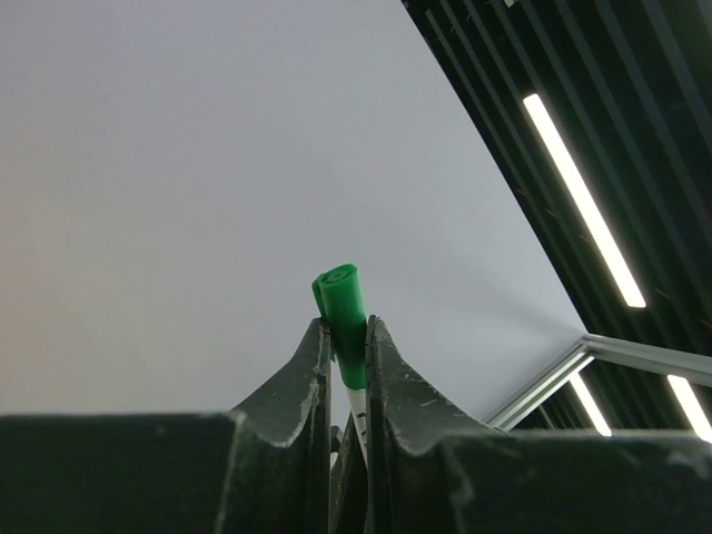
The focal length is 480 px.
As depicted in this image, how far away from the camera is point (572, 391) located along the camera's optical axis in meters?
3.76

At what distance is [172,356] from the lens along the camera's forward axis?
718 mm

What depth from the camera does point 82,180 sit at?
0.68 metres

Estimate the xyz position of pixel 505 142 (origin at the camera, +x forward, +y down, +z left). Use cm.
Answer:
(282.7, -72.9, -87.6)

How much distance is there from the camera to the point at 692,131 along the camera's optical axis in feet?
6.24

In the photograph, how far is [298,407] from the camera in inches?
3.32

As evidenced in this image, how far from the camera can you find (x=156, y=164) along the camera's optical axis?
0.71 metres

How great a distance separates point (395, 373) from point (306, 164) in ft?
2.29

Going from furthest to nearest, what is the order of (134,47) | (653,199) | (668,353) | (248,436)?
(653,199) → (668,353) → (134,47) → (248,436)

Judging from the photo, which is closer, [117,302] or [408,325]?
[117,302]

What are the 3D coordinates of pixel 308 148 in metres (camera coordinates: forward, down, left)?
(0.768, -0.190, 0.076)

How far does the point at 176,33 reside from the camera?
0.71 meters

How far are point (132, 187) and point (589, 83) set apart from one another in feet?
7.07

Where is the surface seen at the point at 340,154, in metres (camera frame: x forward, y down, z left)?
(0.783, -0.184, 0.025)

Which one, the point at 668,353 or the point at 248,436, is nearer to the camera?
the point at 248,436

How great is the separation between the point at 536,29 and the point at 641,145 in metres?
0.68

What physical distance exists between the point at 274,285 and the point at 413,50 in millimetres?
460

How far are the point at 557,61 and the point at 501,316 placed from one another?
1738 millimetres

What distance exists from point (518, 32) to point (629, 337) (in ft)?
5.76

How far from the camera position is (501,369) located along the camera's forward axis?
873 mm

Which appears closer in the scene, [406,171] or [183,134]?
[183,134]

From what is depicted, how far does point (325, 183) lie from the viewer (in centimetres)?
77.7

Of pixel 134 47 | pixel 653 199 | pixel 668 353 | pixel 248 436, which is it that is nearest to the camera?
pixel 248 436
